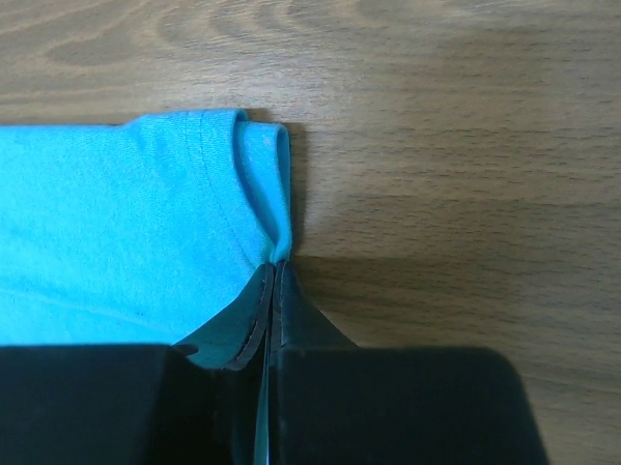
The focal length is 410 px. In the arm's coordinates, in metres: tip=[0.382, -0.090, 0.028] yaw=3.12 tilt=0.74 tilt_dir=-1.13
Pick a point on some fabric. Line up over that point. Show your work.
Fabric: at (104, 234)
Where the gripper would land: (284, 266)
Gap right in the picture ≈ -0.083 m
Gap up in the picture ≈ 0.007 m
Picture right, in the arm's axes = (cos(yaw), sin(yaw)) = (cos(3.12), sin(3.12)) = (-1.000, 0.022)
Picture up, in the arm's axes = (-sin(yaw), cos(yaw)) = (-0.022, -1.000)
Move = gap right * picture right + gap up * picture up = -0.083 * (-1.000, 0.022) + 0.007 * (-0.022, -1.000) = (0.083, -0.009) m
Target = tip + move = (0.382, -0.090) + (0.083, -0.009) = (0.465, -0.099) m
Length of the move = sqrt(0.083^2 + (-0.009)^2) = 0.083 m
Lined up before the move (within 0.02 m)? 0.083 >= 0.02, so no
